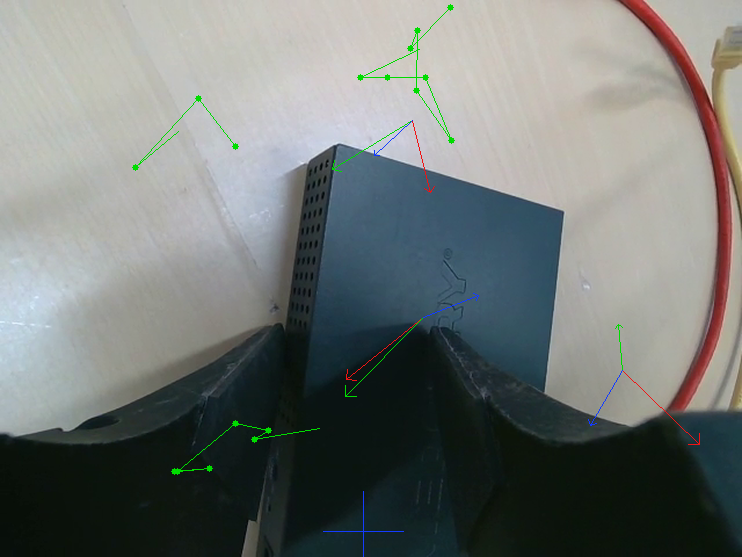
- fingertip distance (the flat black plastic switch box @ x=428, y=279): 1.2 inches.
